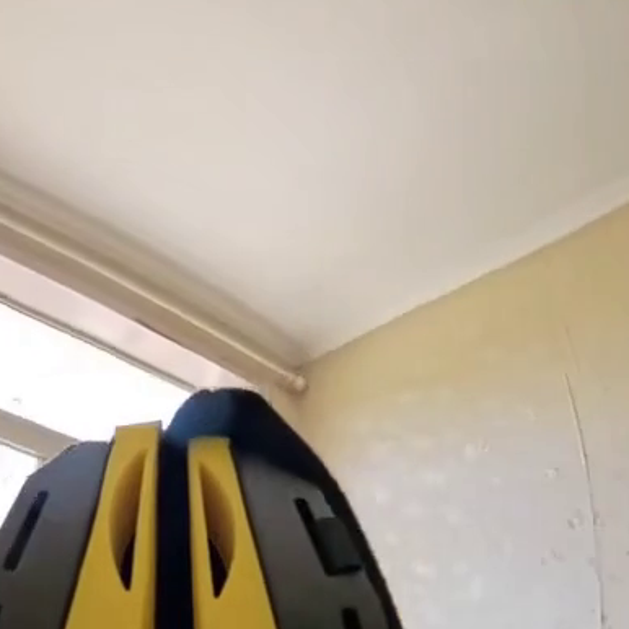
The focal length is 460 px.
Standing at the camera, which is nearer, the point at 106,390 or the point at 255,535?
the point at 255,535

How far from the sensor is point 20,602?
5.2cm

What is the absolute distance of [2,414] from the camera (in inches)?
59.41

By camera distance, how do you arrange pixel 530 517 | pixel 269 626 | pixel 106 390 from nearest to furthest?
pixel 269 626 → pixel 530 517 → pixel 106 390

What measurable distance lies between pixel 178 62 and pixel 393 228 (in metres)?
1.07

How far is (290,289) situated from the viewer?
91.54 inches

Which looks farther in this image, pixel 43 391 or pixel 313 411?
pixel 313 411

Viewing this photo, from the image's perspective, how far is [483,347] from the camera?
77.11 inches

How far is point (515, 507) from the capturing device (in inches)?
58.35

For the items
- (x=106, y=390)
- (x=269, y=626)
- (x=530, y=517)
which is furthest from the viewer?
(x=106, y=390)

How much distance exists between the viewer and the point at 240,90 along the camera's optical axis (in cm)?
155.6

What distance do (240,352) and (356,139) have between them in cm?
126.6

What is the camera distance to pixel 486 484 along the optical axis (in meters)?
1.61

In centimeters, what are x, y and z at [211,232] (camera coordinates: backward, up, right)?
(-202.6, 37.4, -43.9)

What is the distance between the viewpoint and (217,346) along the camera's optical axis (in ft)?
7.74

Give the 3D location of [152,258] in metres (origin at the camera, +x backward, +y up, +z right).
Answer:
(-2.096, 0.288, -0.743)

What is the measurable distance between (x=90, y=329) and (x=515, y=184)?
1967 millimetres

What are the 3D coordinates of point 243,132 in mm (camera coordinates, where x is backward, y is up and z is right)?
(-1681, 679, -224)

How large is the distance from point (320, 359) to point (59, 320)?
1453 mm

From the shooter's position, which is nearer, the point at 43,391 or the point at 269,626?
the point at 269,626

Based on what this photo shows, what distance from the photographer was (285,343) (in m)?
2.65

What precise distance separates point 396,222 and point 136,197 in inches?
42.87

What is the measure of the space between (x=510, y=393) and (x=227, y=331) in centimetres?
140.6
